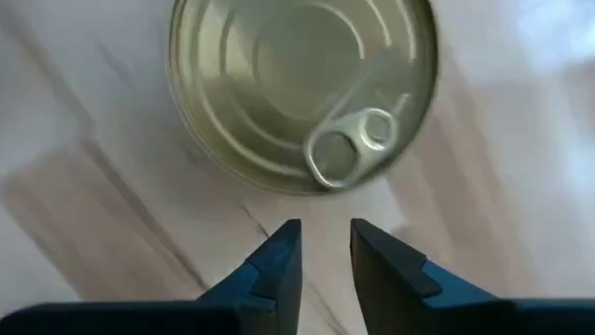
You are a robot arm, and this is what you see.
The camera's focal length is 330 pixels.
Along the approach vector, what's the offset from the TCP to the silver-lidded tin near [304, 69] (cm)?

1.8

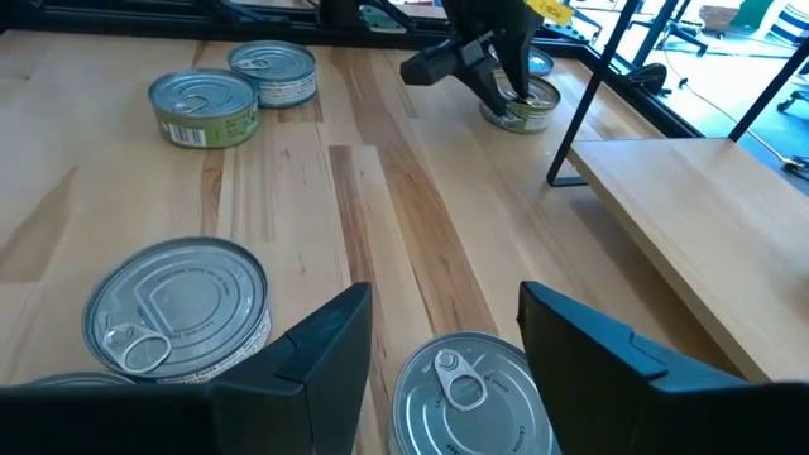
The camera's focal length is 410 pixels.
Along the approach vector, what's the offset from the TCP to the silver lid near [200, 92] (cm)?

27.4

